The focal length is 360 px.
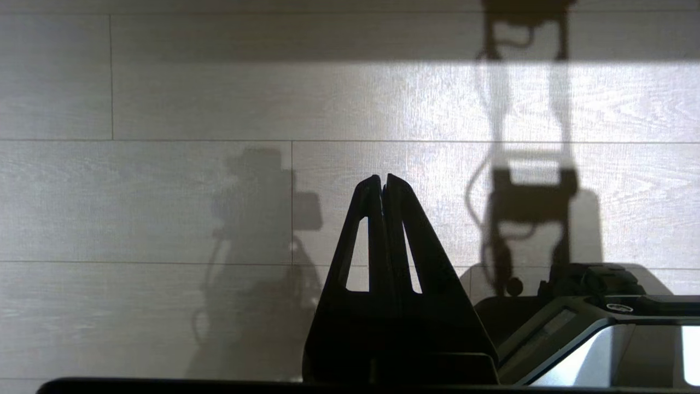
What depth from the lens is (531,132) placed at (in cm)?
53.9

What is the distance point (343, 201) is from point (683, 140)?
516 mm

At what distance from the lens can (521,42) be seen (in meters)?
0.530

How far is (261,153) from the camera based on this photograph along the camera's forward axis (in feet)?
1.806

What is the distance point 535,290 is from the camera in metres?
0.555

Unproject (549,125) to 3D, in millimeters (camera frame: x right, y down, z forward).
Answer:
(299, -114, 537)

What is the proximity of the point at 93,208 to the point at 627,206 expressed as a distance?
0.830 meters

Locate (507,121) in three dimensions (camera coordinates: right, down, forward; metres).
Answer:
(0.235, -0.119, 0.539)

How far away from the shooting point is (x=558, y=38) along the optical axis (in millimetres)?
528

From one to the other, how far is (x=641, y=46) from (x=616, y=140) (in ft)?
0.459

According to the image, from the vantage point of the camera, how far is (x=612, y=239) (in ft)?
1.793

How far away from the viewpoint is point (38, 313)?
58.0 cm

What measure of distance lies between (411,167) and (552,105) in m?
0.228

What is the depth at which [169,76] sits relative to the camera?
1.798 feet

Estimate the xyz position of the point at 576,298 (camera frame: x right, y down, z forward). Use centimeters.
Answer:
(23.4, 10.2, 37.0)

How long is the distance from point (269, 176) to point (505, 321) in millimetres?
433

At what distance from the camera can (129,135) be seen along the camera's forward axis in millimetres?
555

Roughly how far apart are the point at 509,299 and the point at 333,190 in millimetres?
323
